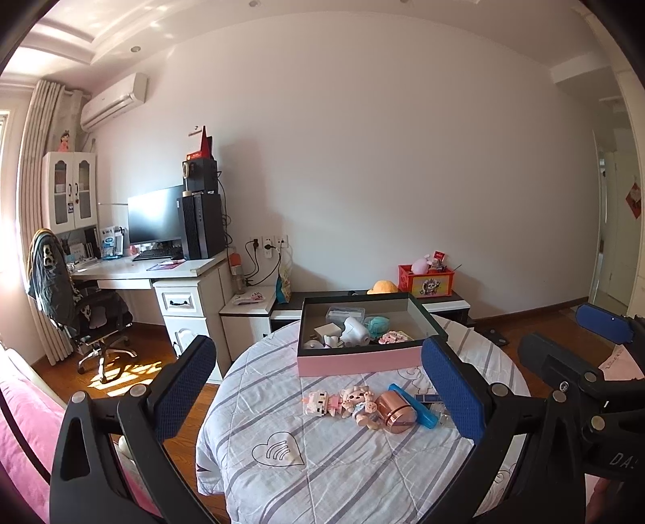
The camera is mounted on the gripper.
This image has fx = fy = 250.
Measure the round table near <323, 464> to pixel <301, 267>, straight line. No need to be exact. Around 1.4 m, point to point.
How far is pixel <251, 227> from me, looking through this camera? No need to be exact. It's roughly 1.6 m from the lens.
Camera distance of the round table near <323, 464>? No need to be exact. 0.2 m from the camera.
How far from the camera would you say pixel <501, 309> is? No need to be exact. That's 1.7 m.
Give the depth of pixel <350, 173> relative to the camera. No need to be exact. Approximately 1.5 m.
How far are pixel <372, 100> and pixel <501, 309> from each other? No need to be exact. About 1.9 m apart.
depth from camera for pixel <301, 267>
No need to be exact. That's 1.6 m.
